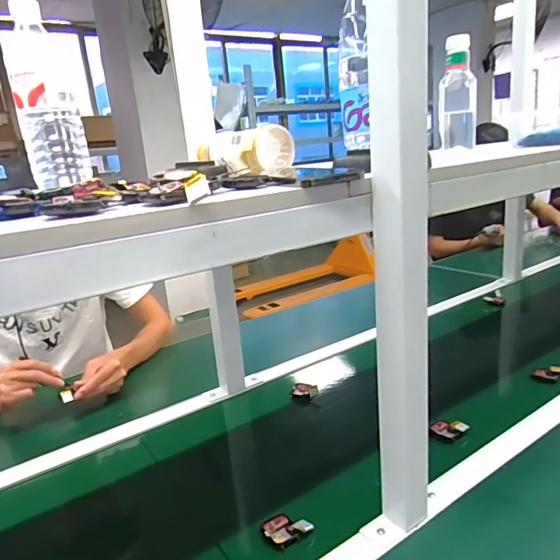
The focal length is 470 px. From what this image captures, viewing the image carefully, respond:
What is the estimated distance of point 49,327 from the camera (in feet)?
3.421

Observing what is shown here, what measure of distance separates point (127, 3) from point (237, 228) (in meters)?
2.356

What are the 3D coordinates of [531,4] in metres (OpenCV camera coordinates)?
(0.610, -0.668, 1.141)

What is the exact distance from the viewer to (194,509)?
101.0 cm

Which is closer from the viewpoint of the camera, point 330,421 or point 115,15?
point 330,421

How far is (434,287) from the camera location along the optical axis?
5.184 feet

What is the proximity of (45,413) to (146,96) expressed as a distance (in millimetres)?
1962

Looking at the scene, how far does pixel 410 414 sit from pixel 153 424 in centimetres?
49.4

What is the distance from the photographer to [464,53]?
32.33 inches

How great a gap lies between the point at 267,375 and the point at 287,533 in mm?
371

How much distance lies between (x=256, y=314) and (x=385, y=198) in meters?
2.406

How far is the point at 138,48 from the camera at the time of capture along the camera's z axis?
2.347m

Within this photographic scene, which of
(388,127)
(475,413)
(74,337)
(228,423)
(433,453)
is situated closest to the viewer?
(388,127)

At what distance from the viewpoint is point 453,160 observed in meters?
0.881

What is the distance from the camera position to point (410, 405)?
0.519 m

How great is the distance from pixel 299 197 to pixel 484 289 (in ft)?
3.571

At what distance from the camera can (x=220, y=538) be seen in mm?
997

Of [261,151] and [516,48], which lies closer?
[261,151]

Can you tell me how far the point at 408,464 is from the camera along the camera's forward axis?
535 mm

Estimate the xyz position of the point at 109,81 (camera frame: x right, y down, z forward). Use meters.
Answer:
(-0.939, -1.097, 2.595)

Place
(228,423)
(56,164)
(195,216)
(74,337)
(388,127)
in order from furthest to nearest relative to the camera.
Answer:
1. (74,337)
2. (228,423)
3. (56,164)
4. (388,127)
5. (195,216)

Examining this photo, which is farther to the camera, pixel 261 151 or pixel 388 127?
pixel 261 151

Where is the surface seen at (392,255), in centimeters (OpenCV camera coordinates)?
(11.3, -2.5, 47.5)
